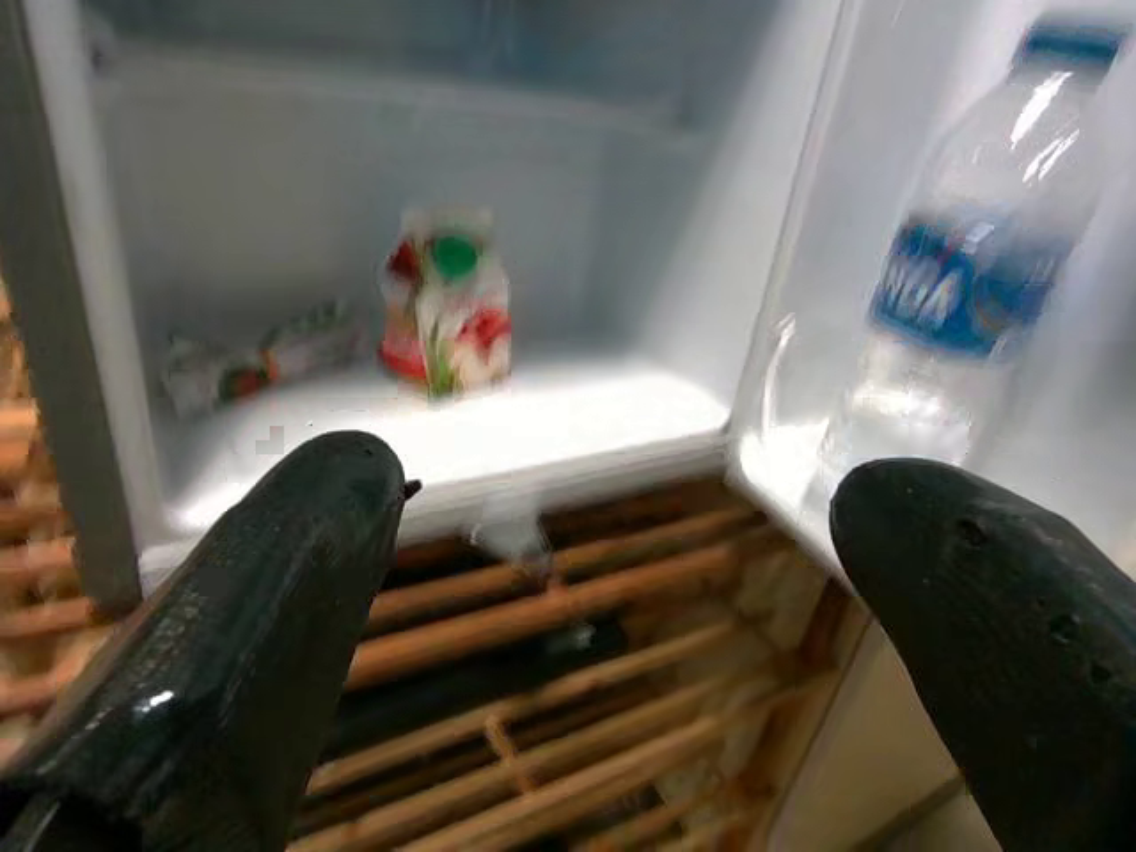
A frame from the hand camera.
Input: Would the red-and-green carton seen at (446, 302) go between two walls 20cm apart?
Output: Yes.
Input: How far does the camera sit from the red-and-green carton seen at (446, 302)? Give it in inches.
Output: Maybe 17.5in.
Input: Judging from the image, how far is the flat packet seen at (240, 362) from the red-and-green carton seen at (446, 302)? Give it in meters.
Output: Close to 0.129m.
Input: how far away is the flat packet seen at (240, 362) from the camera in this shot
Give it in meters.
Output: The camera is 0.429m from the flat packet seen at (240, 362).
